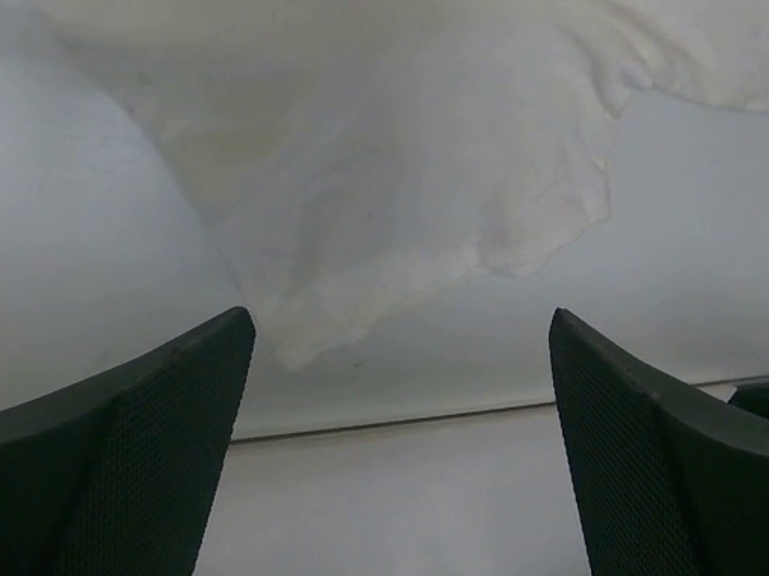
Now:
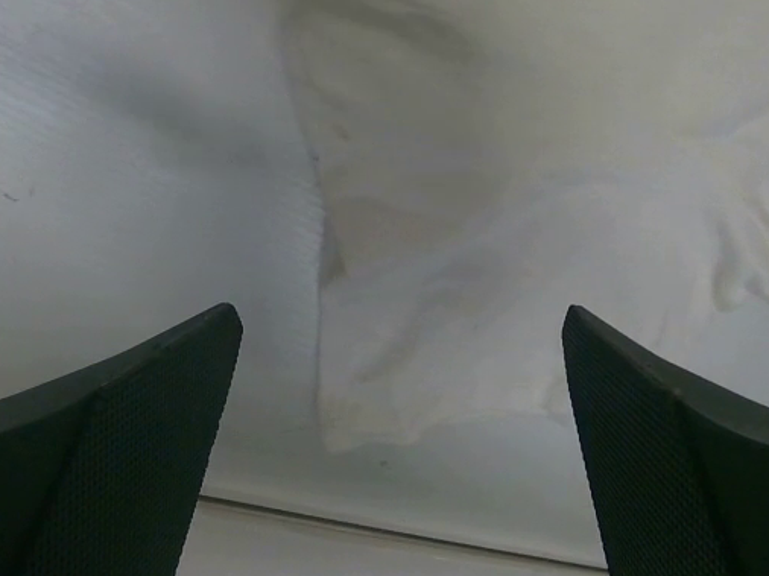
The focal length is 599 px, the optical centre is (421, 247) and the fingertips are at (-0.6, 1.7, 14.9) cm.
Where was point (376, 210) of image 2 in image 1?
[212, 137]
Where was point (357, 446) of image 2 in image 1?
[313, 356]
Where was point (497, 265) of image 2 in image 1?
[367, 149]
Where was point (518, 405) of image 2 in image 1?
[457, 272]
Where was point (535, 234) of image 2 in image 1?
[389, 108]
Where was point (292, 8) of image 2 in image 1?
out of view
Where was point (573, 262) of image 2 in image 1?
[442, 120]
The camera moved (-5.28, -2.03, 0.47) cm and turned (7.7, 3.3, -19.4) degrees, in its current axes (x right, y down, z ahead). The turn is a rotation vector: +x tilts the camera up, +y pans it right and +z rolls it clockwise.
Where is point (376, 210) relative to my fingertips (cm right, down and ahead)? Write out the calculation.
Match in image 1: (212, 137)
Lens distortion: small
Corrected for the turn = (212, 137) rotated by (-7.7, -3.3, 19.4) degrees = (214, 148)
Shift in x = 214 - 376 = -162 px
Pixels from centre = 214 - 421 = -207 px
Depth = (focal length × move right - pixels from centre × move ahead) / shift = (599 × (-5.28) - (-207) × 0.47) / (-162) = (-3162.72 - (-97.29)) / (-162) = -3065.43 / (-162) = 18.9 cm
Right of the camera = (x - centre x) × depth / focal length = (376 - 421) × 18.9 / 599 = -1.4 cm
Down from the camera = (y - centre y) × depth / focal length = (210 - 247) × 18.9 / 599 = -1.2 cm
From the fingertips = (right, down, depth) - fingertips = (-1.4, -1.2, 18.9) - (-0.6, 1.7, 14.9) = (-0.8, -2.9, 4.0) cm
Would the fingertips close on that exact spot? no
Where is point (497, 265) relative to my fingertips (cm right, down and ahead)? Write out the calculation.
Match in image 1: (367, 149)
Lens distortion: small
Corrected for the turn = (367, 149) rotated by (-7.7, -3.3, 19.4) degrees = (356, 211)
Shift in x = 356 - 497 = -141 px
Pixels from centre = 356 - 421 = -65 px
Depth = (focal length × move right - pixels from centre × move ahead) / shift = (599 × (-5.28) - (-65) × 0.47) / (-141) = (-3162.72 - (-30.55)) / (-141) = -3132.17 / (-141) = 22.2 cm
Right of the camera = (x - centre x) × depth / focal length = (497 - 421) × 22.2 / 599 = 2.8 cm
Down from the camera = (y - centre y) × depth / focal length = (265 - 247) × 22.2 / 599 = 0.7 cm
From the fingertips = (right, down, depth) - fingertips = (2.8, 0.7, 22.2) - (-0.6, 1.7, 14.9) = (3.4, -1.0, 7.3) cm
Would the fingertips close on that exact spot? no
